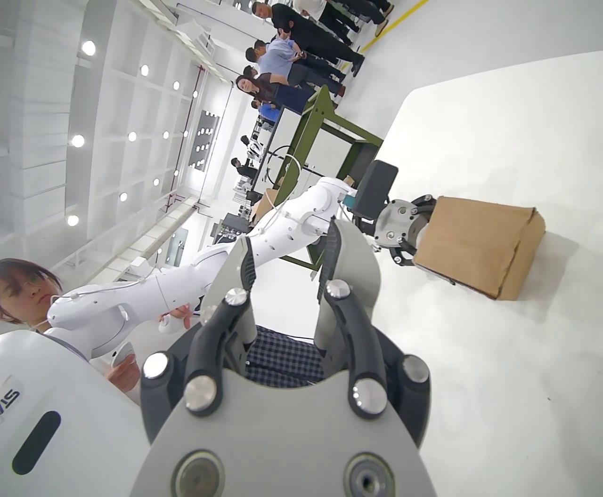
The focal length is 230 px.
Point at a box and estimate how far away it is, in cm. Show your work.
Pixel: (482, 245)
Endpoints: (463, 284), (496, 204)
Span in the image = √((496 − 463)² + (284 − 204)²) = 87 px
Actual span ≈ 8.2 cm
Distance from the camera = focal length × actual span ÷ span in the image = 230 × 8.2 ÷ 87 = 21.7 cm
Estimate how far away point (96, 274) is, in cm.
447.2
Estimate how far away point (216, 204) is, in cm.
601.0
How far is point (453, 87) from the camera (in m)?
0.394
